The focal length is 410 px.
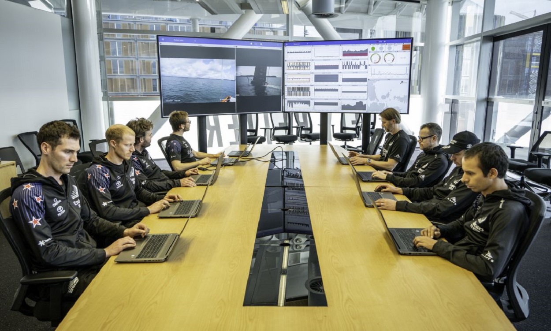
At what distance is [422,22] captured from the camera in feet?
27.4

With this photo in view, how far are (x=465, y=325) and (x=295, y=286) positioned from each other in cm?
62

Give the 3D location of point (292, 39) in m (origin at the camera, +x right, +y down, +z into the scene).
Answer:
(0.32, -2.41, 7.75)

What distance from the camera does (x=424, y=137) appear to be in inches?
124

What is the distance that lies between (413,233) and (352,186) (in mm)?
1030

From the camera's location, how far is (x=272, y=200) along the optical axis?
2.70 metres

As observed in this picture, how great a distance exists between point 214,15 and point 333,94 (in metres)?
3.58

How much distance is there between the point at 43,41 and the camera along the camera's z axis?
5652 mm

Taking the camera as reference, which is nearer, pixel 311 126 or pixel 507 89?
pixel 507 89

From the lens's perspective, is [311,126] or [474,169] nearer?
[474,169]

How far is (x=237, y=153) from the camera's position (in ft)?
14.7

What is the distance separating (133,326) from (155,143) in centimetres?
678

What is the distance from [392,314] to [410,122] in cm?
785

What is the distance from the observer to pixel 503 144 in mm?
6570

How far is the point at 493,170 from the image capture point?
5.98 ft

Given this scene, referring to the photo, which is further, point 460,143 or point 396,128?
point 396,128

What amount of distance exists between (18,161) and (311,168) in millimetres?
3671

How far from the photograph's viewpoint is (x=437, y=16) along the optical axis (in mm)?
7711

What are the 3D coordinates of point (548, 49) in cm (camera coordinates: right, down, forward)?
(360, -153, 535)

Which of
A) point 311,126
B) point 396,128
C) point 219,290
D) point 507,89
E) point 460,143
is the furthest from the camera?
point 311,126

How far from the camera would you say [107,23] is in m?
6.93

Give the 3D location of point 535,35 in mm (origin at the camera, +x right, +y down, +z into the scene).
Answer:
(3624, -1804, 5641)

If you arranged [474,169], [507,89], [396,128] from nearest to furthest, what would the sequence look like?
[474,169] → [396,128] → [507,89]
